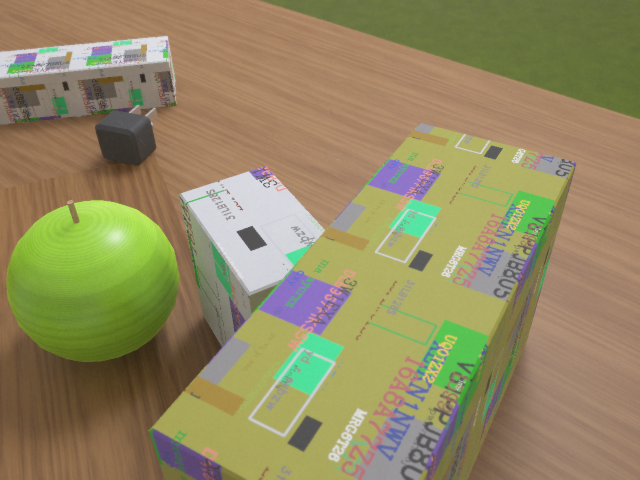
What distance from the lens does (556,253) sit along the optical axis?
0.348 meters

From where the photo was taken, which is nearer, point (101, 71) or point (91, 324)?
point (91, 324)

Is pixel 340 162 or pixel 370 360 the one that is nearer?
pixel 370 360

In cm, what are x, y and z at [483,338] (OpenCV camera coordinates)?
(4.4, 2.6, 17.3)

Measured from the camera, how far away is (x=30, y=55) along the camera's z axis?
47.0 centimetres

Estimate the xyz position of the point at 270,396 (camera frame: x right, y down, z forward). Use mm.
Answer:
(-12, 39, 160)

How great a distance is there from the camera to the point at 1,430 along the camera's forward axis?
0.885 ft

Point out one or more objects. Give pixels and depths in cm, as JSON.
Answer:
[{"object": "charger", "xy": [127, 136], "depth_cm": 40.4}]

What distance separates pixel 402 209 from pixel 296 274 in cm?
4.6

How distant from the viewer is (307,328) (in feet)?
0.581

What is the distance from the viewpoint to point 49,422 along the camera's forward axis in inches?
10.72

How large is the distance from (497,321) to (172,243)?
22.5 centimetres

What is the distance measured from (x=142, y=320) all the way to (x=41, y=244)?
0.051 m

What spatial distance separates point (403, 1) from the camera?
2773 millimetres

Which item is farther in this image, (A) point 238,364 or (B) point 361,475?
(A) point 238,364

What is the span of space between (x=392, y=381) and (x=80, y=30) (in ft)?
1.785

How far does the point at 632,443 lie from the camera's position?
0.260 meters

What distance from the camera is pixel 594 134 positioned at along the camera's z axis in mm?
439
